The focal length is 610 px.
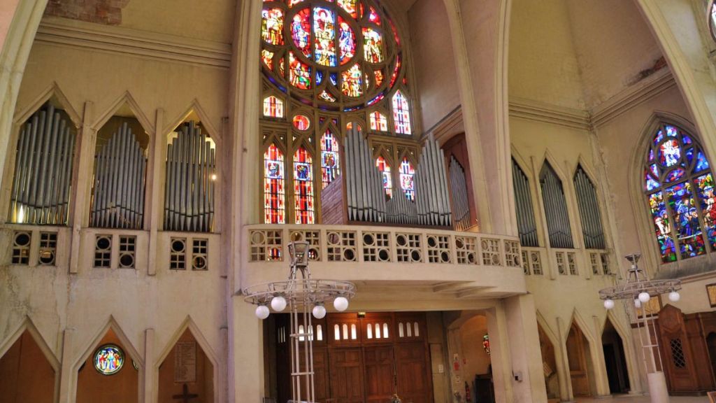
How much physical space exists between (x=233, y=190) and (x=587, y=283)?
9.92 metres

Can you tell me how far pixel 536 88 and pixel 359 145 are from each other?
6.98m

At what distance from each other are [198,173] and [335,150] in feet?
16.4

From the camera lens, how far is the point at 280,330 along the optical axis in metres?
15.7

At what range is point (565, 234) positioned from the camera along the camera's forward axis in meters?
16.7

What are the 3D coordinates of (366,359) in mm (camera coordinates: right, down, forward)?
(234, 4216, 16250)

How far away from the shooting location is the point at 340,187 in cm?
1343

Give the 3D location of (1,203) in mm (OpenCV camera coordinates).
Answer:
(-6607, 32, 11250)

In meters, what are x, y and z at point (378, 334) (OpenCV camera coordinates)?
(0.57, 3.65, 16.66)

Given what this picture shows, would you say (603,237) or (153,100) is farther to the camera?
(603,237)

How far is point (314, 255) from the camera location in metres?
11.9

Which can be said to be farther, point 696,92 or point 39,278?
point 696,92

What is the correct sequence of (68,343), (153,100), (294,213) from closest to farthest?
(68,343), (153,100), (294,213)

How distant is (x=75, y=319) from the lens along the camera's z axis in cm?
1121

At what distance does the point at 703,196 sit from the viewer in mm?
15430

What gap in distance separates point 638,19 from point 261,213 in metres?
11.6

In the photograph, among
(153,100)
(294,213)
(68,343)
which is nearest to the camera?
(68,343)

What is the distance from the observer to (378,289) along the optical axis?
42.5 feet

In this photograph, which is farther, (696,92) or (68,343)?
(696,92)

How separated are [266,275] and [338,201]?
2.81m

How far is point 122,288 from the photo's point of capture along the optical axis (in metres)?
11.7

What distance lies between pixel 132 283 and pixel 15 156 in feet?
10.9

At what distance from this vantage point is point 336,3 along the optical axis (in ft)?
61.8
